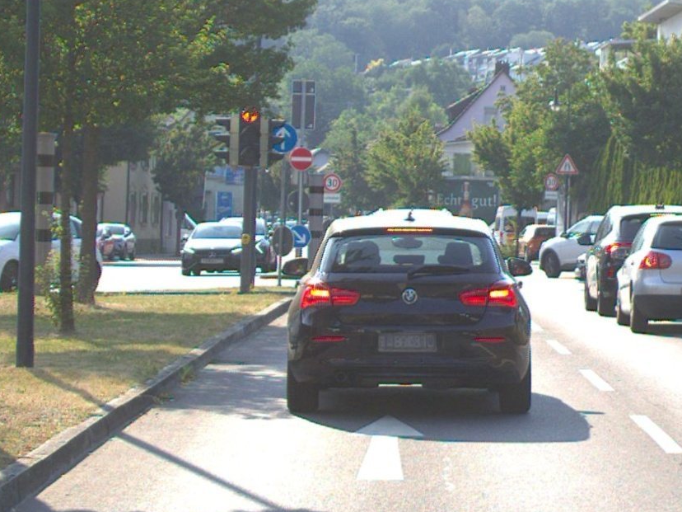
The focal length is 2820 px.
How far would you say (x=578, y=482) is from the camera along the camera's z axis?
1548cm

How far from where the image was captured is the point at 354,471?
16.0 meters

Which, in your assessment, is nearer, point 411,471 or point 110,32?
point 411,471

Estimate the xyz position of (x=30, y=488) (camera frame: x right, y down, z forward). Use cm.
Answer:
(-152, 113, 1389)

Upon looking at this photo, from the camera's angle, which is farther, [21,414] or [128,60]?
[128,60]

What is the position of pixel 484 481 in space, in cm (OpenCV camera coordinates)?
(79, 123, 1555)

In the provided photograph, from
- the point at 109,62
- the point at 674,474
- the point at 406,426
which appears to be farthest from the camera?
the point at 109,62

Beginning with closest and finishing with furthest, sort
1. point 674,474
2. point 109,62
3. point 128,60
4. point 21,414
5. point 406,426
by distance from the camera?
point 674,474 < point 21,414 < point 406,426 < point 128,60 < point 109,62

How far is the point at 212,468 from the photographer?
16.1 m

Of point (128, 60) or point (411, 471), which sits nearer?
point (411, 471)

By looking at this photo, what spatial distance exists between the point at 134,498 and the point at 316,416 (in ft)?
18.3

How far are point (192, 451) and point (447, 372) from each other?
115 inches

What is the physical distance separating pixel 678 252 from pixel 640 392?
12.0 m

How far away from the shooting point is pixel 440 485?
15337mm

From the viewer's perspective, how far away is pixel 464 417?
1993 cm

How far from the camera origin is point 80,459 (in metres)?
15.6

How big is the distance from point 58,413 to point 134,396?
7.40ft

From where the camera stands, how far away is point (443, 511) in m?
13.9

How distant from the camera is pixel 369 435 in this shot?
19.1 m

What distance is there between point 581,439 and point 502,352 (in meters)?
1.62

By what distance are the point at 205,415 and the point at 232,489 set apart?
5.02 metres

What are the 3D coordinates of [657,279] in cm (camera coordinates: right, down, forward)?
(393, 29, 3495)

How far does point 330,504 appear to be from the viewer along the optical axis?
47.2ft
